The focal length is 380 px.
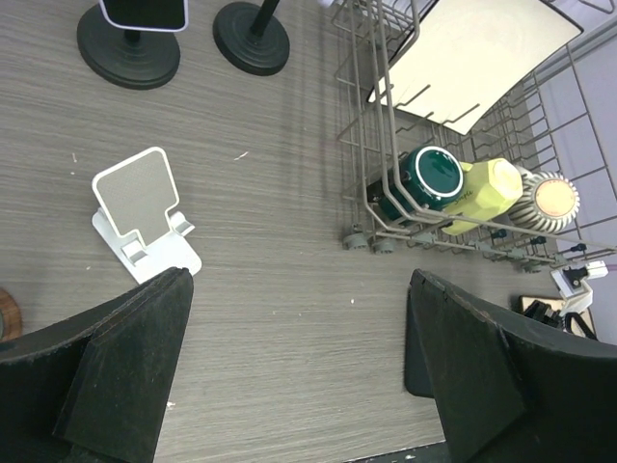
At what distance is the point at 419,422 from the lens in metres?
0.505

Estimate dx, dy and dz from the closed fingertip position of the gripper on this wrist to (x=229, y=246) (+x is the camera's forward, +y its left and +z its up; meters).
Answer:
(0.298, 0.090, 0.003)

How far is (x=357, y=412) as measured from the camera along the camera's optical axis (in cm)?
46.7

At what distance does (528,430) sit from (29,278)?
411 mm

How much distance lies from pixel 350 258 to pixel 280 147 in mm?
181

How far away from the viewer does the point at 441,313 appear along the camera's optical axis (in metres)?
0.119

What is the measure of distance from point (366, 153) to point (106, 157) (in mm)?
357

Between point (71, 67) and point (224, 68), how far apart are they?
0.589ft

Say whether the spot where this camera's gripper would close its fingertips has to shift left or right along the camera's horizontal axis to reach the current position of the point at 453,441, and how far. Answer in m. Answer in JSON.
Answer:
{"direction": "right", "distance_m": 0.046}

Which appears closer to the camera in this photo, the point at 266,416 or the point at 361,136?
the point at 266,416

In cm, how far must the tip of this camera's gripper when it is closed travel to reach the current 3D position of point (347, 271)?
37.2

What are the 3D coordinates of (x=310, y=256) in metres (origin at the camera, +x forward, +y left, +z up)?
(0.495, -0.002, -0.029)

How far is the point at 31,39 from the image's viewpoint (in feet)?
1.328

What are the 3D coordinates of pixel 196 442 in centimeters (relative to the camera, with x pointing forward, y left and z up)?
(37.7, 11.4, -21.0)

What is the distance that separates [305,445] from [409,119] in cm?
51.5

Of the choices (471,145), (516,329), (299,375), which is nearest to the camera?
(516,329)

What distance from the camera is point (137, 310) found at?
0.334 ft

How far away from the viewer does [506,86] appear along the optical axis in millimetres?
570

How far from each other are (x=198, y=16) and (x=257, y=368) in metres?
0.465

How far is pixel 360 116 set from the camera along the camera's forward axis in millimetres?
545

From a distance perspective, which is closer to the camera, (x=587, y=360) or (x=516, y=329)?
(x=587, y=360)

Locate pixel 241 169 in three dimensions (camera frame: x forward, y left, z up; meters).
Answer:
(0.481, 0.086, 0.082)

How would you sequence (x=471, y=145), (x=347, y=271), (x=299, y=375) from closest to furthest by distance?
(x=299, y=375), (x=347, y=271), (x=471, y=145)

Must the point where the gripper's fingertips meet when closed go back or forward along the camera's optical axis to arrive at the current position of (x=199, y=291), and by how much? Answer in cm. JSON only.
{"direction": "forward", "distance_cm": 26.9}

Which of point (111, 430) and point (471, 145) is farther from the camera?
point (471, 145)

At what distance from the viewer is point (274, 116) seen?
20.70 inches

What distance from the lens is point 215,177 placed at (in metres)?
0.462
